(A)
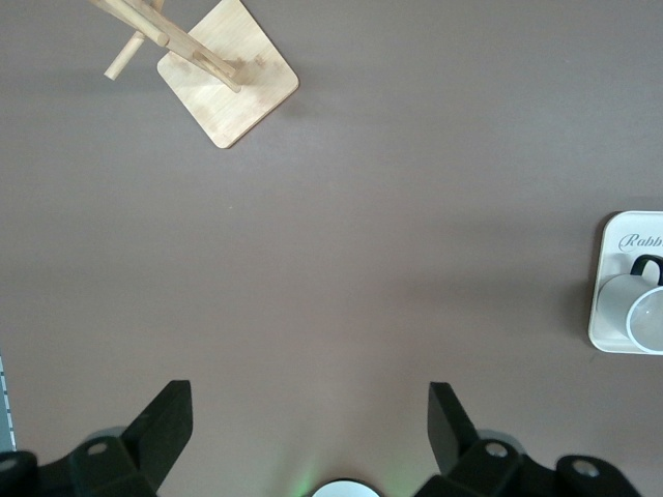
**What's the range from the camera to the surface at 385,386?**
67.9 cm

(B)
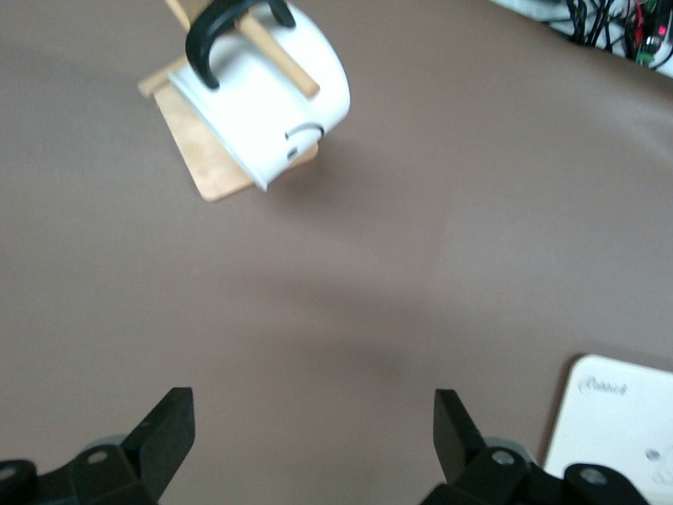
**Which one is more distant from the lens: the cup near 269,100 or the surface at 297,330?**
The surface at 297,330

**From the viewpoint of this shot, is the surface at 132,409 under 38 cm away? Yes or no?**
No

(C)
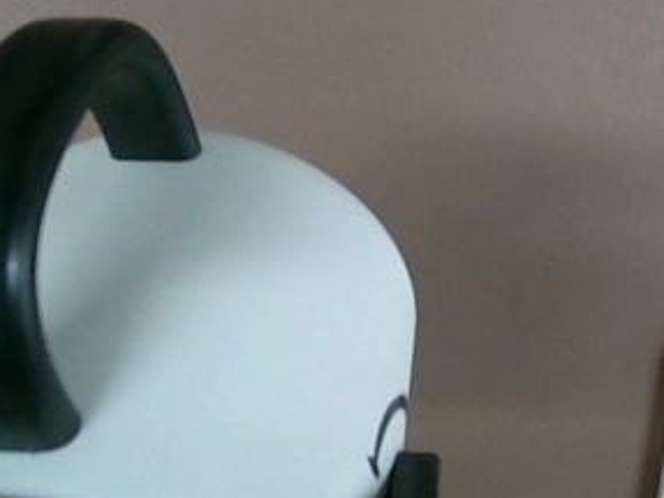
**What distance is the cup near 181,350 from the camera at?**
12.3 cm

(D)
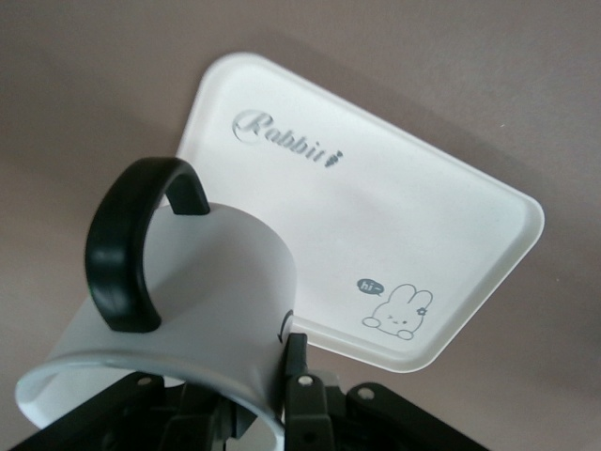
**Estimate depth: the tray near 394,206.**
31.0 cm

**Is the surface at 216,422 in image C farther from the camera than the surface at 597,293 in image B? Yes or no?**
No

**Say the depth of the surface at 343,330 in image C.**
14.2 cm

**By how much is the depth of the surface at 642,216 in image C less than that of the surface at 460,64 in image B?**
8.1 cm

